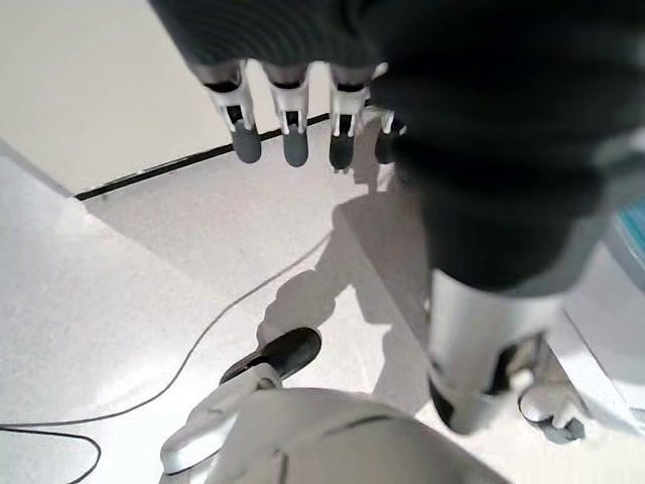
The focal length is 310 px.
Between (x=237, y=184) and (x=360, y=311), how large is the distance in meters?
0.39

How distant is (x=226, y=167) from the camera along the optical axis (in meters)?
0.71

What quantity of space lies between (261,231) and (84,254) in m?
0.34

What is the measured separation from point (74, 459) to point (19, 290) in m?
0.32

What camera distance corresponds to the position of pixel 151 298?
2.001 feet

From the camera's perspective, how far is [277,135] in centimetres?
73.6

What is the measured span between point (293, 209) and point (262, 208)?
70 mm

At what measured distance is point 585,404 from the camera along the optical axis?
21.78 inches

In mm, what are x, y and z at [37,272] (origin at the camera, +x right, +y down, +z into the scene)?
(-530, 11, 597)

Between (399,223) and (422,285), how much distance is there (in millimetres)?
151

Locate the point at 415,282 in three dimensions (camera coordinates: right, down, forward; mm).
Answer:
(217, 35, 691)

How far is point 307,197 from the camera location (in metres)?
0.71

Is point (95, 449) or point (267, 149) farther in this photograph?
point (267, 149)

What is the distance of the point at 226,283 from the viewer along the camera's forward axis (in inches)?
25.21

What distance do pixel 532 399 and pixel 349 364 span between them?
1.255ft

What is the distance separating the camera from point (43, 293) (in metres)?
0.59

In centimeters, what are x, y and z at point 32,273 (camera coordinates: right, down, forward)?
(-53.8, 1.3, 59.5)

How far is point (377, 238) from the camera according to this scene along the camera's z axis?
70.7 cm

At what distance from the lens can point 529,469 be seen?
0.62 m
